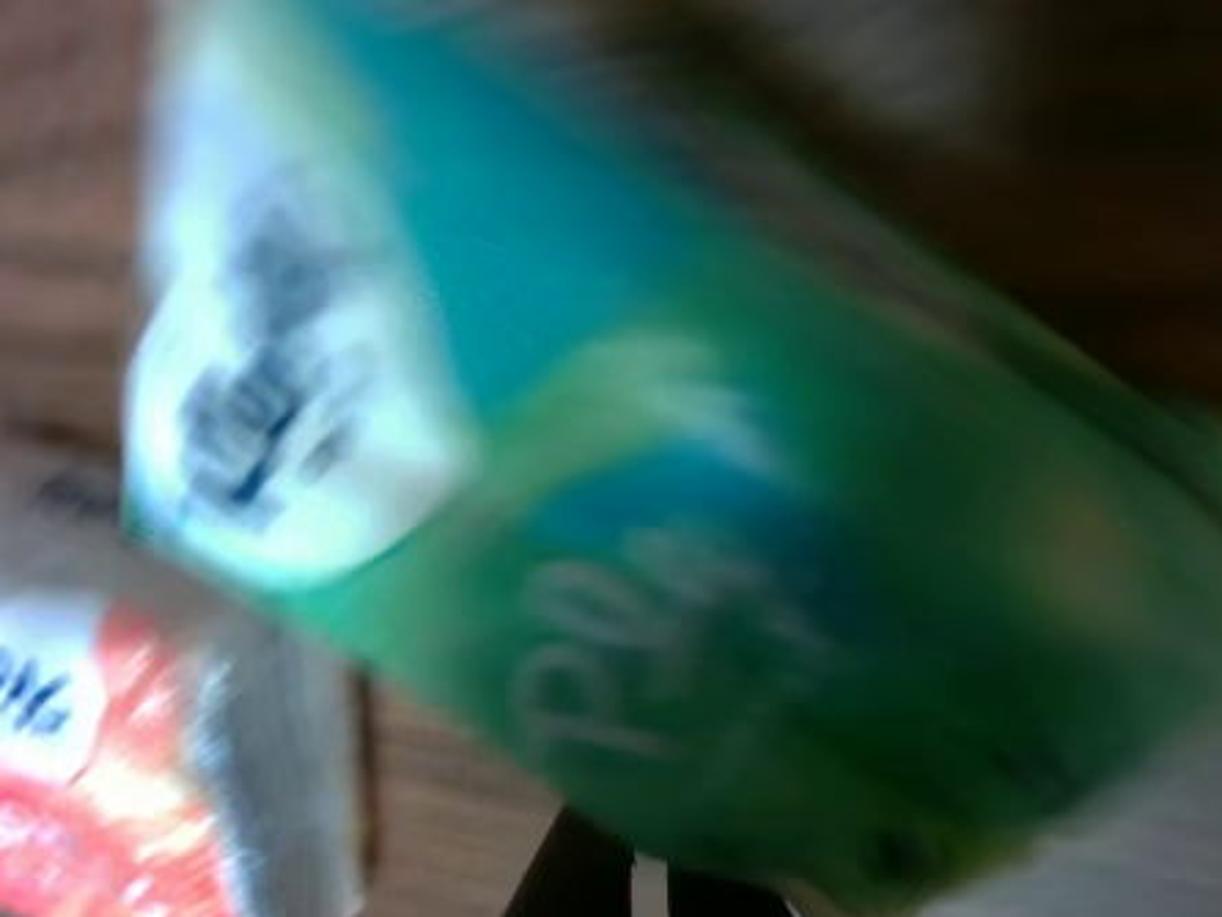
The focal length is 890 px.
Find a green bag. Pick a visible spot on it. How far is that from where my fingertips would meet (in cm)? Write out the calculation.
Where the fingertips would meet: pixel (671, 817), depth ≈ 9.5 cm
Green bag: pixel (781, 547), depth ≈ 6.4 cm
Ahead = object depth - fingertip depth = 6.4 - 9.5 = -3.1 cm
Right of the fingertips ≈ 0.8 cm
Down from the fingertips ≈ -3.1 cm
Distance = sqrt(ahead^2 + right^2 + down^2) = sqrt((-3.1)^2 + 0.8^2 + (-3.1)^2) = 4.5 cm
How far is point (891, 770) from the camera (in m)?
0.07
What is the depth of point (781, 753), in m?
0.07
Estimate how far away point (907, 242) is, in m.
0.07
